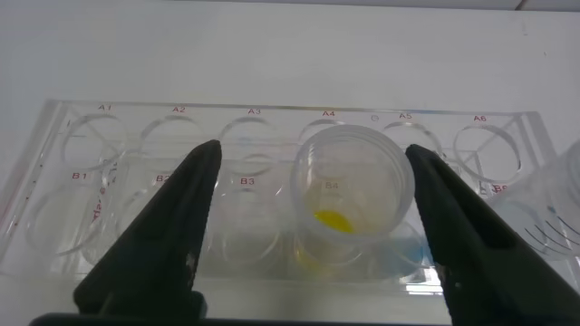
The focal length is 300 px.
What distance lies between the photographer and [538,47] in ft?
0.876

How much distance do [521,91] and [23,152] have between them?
15.66 inches

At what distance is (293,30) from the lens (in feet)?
0.911

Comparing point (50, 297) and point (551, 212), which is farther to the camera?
point (50, 297)

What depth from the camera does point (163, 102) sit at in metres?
0.238

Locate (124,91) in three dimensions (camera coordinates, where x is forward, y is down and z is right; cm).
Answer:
(24.4, -6.2, -13.6)

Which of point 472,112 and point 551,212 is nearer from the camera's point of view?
point 551,212

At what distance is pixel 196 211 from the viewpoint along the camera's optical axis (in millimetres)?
90

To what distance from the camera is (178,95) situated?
0.794 feet

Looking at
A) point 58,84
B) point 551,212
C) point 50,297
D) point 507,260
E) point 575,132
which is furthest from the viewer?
point 58,84

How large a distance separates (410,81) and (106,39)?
0.277 m

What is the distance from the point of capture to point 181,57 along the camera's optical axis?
0.261 m

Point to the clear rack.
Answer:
[271, 118]

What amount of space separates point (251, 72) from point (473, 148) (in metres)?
0.186

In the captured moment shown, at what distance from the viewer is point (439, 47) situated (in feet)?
0.870

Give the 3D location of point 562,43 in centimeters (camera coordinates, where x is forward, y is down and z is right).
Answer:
(27.0, -11.4, 25.4)

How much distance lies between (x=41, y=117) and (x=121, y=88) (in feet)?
0.212

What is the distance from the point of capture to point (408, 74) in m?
0.251
